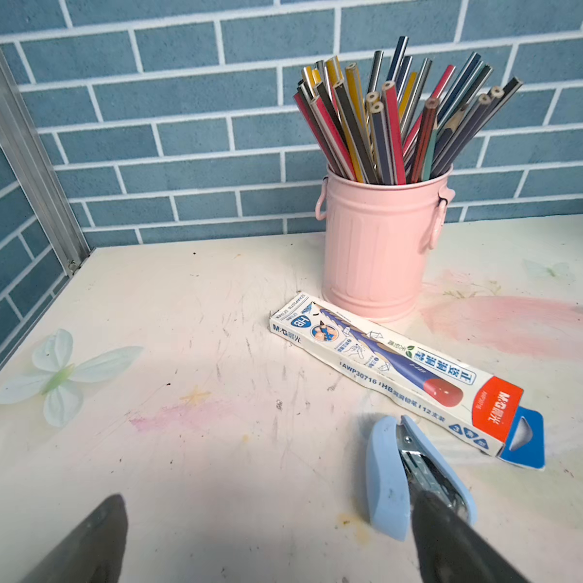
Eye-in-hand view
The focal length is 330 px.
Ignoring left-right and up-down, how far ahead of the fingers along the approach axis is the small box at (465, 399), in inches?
4.3 in
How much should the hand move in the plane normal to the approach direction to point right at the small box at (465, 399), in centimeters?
Right: 13.2 cm, then down: 6.0 cm
